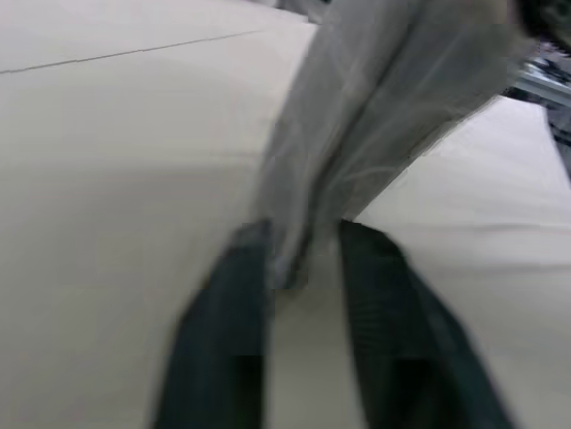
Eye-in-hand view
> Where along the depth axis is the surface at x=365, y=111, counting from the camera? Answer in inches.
That's 3.3 in.
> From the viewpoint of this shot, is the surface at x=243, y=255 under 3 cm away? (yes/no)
no
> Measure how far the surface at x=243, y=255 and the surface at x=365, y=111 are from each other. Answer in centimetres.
Roughly 3.9 cm in a straight line.
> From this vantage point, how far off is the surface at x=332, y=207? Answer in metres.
That's 0.099 m.
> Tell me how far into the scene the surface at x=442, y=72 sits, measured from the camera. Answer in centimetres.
About 8.2 cm.
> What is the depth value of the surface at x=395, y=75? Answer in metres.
It's roughly 0.080 m from the lens.
